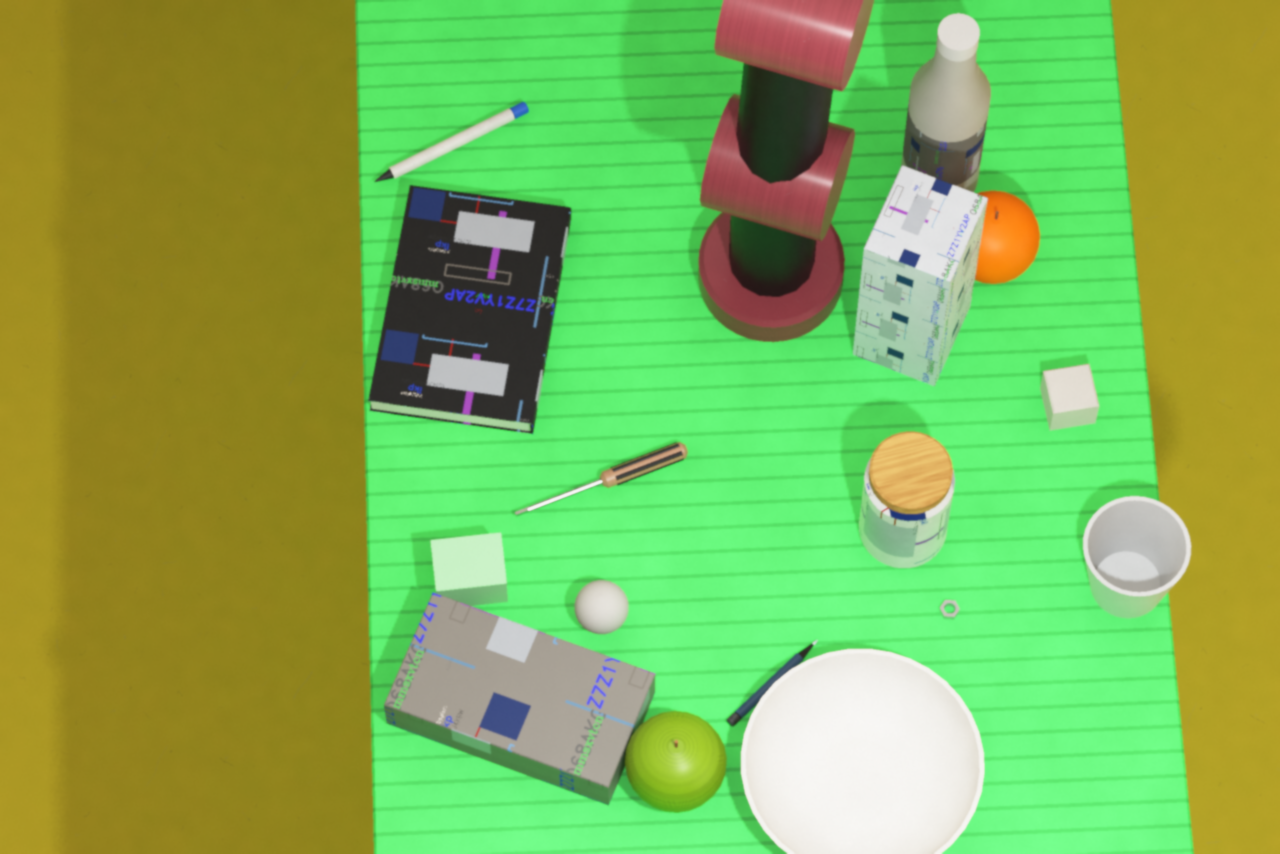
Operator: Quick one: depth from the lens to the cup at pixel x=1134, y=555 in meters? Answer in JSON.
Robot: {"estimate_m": 3.33}
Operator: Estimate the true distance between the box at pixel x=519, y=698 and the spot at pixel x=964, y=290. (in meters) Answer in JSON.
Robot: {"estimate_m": 0.45}
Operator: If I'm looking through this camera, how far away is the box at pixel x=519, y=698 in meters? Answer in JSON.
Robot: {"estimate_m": 3.25}
